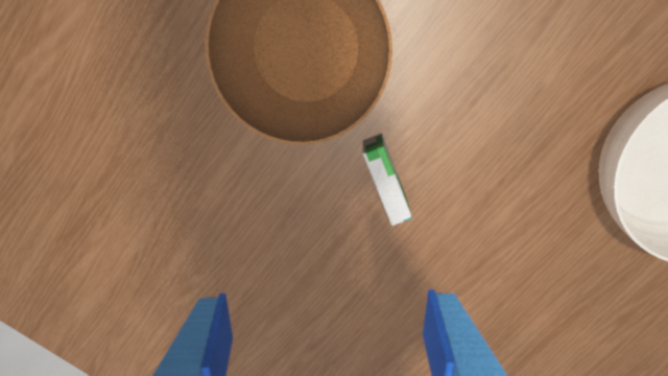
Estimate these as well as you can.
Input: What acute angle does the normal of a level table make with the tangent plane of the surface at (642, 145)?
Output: 90°.
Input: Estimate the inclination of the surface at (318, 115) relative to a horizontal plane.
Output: 58°.
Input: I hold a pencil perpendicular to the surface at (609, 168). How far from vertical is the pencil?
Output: 87°.
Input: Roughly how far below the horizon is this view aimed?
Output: 71°.
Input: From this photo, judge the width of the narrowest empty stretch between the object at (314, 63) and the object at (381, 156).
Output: 2.0 centimetres.
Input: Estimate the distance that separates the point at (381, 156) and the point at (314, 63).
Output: 7.9 centimetres.
